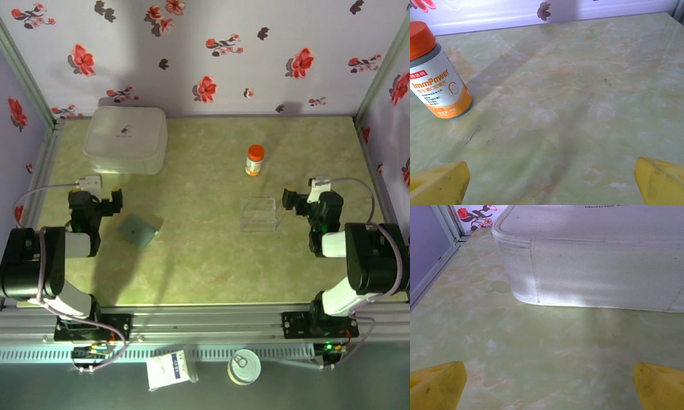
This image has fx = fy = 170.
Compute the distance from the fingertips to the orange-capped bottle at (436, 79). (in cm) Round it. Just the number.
16
